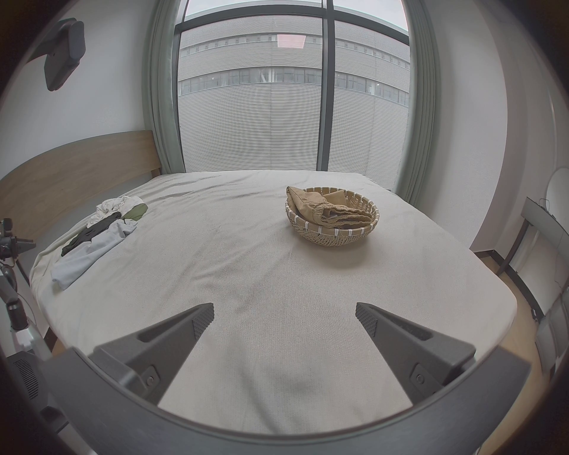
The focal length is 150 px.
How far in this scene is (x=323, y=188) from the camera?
0.55 metres

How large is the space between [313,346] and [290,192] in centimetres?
38.4

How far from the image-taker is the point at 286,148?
134.6 centimetres

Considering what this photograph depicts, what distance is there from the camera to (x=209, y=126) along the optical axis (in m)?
1.21

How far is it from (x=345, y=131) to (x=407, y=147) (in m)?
0.61

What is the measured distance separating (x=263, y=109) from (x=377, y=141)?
3.536ft

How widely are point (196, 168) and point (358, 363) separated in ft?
5.82

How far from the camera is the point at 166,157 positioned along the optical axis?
1187mm

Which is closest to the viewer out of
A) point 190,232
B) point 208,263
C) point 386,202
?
point 208,263

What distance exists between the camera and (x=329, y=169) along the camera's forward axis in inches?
52.79

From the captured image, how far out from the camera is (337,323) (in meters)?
0.21

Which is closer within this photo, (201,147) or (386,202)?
(386,202)

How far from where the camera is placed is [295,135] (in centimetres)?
129.2

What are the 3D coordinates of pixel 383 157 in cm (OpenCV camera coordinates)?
(97.3, -68.3, 124.6)

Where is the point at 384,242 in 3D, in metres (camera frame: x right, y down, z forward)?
(0.299, 0.042, 0.402)

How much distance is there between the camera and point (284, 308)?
0.787 feet

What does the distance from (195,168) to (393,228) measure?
169.8cm

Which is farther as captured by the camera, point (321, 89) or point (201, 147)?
point (201, 147)

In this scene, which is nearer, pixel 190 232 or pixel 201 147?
pixel 190 232

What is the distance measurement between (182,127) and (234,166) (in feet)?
2.25

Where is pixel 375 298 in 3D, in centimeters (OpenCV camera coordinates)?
(17.5, 13.3, 24.9)

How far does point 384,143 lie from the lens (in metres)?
1.18

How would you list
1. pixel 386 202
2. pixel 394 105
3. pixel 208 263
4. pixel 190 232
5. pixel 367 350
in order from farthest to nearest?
pixel 394 105, pixel 386 202, pixel 190 232, pixel 208 263, pixel 367 350
